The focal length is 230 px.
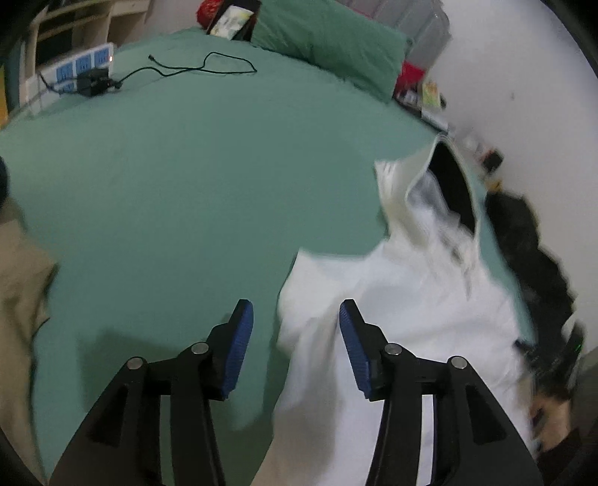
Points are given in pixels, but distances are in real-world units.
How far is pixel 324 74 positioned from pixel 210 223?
0.785 meters

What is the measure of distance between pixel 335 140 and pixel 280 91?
173 mm

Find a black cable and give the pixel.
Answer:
(202, 69)

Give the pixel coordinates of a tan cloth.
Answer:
(18, 299)

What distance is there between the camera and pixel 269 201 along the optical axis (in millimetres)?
201

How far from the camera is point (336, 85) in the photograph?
0.596m

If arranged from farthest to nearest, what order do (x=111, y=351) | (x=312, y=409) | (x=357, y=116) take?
(x=357, y=116)
(x=312, y=409)
(x=111, y=351)

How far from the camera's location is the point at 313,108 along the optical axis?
1.244ft

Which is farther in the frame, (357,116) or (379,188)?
(357,116)

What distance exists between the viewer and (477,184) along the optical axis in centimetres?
70.3

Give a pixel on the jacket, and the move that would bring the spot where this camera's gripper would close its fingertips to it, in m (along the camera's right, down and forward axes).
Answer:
(404, 299), offset (0.096, 0.015, 0.056)

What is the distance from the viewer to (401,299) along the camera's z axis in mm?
186

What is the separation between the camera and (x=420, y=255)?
22.8cm

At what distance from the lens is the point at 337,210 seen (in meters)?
0.231

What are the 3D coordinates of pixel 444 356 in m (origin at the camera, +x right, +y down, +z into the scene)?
(0.143, 0.108, 0.169)

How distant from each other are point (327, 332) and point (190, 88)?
0.381 metres

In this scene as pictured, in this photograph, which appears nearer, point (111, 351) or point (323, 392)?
point (111, 351)

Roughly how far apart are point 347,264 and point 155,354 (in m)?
0.158

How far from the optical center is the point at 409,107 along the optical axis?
87.0 centimetres

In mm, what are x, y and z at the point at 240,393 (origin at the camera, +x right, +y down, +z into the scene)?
(-33, 87, 110)
